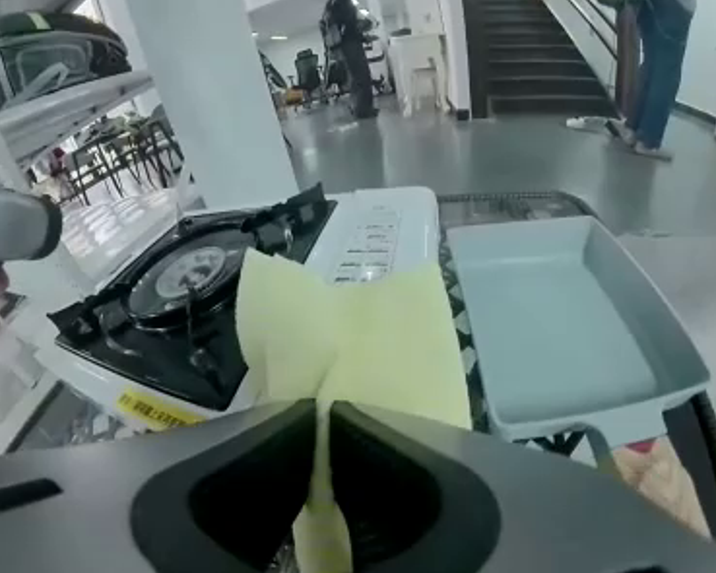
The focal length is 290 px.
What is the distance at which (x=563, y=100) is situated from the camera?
2063 millimetres

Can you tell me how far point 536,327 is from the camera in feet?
0.74

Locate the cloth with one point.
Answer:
(365, 338)

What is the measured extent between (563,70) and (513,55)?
52.3cm

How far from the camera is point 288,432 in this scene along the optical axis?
89mm

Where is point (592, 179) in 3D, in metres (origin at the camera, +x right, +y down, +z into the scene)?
(1.365, -0.578, 1.388)

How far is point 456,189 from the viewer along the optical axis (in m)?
1.57

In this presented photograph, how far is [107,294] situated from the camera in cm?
19.9

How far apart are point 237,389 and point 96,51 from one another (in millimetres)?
921

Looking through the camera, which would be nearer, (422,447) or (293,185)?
(422,447)

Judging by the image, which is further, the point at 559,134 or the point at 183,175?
the point at 559,134

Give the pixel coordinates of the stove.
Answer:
(198, 282)

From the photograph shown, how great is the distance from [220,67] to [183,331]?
0.79m

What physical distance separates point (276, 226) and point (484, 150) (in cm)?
204.1

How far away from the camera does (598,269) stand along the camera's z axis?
0.25 metres

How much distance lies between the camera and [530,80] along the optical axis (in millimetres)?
2140

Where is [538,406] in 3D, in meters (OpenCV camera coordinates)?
(0.126, 0.085, 0.184)

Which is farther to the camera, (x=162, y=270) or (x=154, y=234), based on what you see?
(x=154, y=234)

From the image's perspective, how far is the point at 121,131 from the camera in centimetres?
236.5
